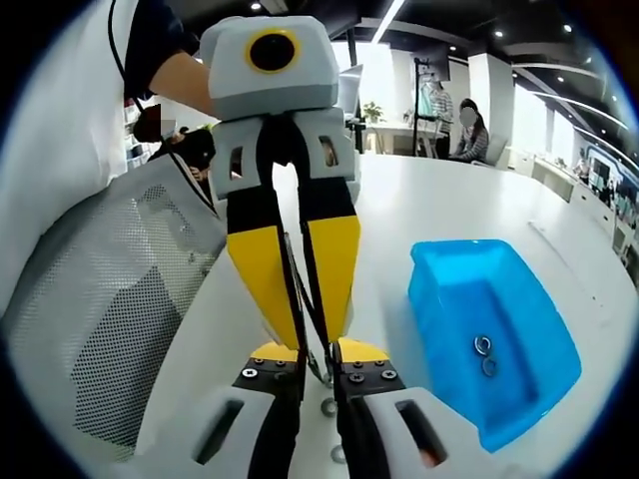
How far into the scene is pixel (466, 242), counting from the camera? 16.1 cm
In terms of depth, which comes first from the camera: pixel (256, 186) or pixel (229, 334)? pixel (256, 186)
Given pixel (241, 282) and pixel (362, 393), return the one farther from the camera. pixel (241, 282)
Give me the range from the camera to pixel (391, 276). 20.8 cm
